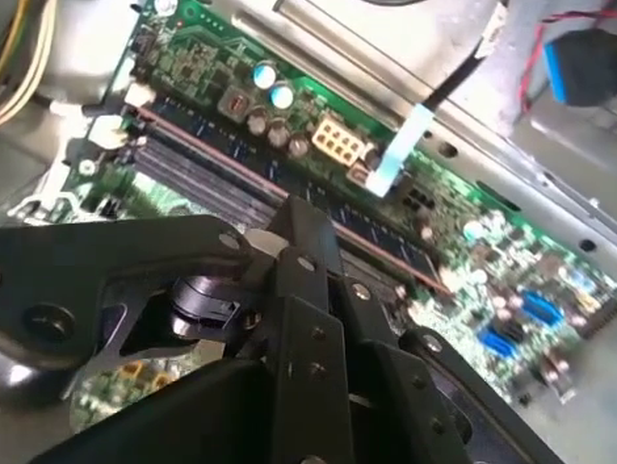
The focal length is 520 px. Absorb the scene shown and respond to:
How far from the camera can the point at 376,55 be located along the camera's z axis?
21.0 cm

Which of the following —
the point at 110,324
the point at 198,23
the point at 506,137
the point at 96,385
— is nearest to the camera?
the point at 110,324

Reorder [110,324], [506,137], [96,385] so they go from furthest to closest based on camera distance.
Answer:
[96,385], [506,137], [110,324]

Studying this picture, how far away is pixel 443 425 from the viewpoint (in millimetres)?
83

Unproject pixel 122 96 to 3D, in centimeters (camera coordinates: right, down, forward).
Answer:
(-6.6, -4.8, 18.3)

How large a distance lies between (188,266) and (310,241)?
0.150ft

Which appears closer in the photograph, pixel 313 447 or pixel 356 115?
pixel 313 447

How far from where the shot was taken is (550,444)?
24.6 centimetres

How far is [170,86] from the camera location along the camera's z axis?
19.6 cm

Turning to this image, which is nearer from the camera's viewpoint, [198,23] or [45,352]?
[45,352]

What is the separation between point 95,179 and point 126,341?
13.6cm

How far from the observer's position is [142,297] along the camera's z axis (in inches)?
3.66

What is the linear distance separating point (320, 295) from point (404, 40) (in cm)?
13.8

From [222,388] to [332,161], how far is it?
0.471ft

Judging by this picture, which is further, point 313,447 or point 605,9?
point 605,9

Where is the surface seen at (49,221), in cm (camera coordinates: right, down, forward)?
(-10.1, -0.4, 19.7)

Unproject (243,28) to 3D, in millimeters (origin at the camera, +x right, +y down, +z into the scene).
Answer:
(-25, -77, 196)

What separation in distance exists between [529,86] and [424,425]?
0.590ft

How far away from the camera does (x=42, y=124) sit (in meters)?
0.212

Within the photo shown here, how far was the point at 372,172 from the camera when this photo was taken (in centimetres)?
19.5

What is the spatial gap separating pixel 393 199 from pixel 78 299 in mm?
162

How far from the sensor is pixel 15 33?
0.617 feet

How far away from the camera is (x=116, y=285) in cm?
8.4
